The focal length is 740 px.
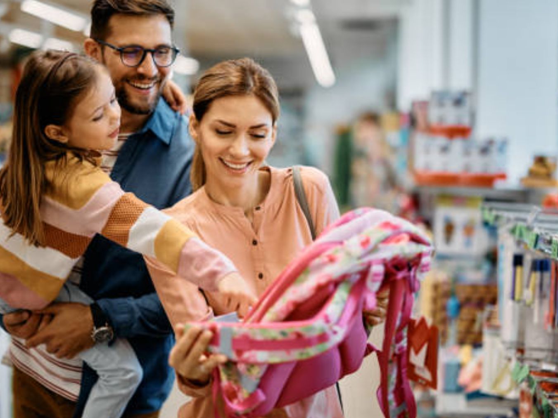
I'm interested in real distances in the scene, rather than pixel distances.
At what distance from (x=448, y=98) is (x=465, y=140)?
0.38 m

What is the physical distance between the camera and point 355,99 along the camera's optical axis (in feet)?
74.6

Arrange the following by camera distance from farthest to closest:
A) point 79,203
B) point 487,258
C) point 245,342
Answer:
1. point 487,258
2. point 79,203
3. point 245,342

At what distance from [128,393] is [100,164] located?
0.64m

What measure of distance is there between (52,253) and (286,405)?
71cm

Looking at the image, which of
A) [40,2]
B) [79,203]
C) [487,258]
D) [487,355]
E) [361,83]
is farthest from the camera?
[361,83]

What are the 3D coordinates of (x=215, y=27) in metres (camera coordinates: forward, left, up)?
(16.06, 1.37, 3.95)

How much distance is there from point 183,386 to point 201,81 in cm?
71

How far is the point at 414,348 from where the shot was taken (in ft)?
6.28

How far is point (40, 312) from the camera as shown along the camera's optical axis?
1.99m

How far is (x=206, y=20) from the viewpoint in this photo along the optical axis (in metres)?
15.1

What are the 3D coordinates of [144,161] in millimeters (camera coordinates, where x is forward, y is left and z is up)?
(2150, 392, 137)

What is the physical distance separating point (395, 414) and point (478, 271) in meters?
3.37

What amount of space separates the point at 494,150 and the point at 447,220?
1.83ft

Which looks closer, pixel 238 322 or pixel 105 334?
pixel 238 322

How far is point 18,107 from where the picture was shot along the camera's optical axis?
1.86 meters

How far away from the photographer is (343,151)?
17.1 meters

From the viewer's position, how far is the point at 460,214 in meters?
5.06

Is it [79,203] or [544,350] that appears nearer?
[79,203]

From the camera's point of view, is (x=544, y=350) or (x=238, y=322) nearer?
(x=238, y=322)

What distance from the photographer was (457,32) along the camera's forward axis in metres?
8.24

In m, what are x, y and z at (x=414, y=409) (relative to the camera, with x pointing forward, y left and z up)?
(1.58, -0.29, -0.43)

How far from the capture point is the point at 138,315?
201 centimetres
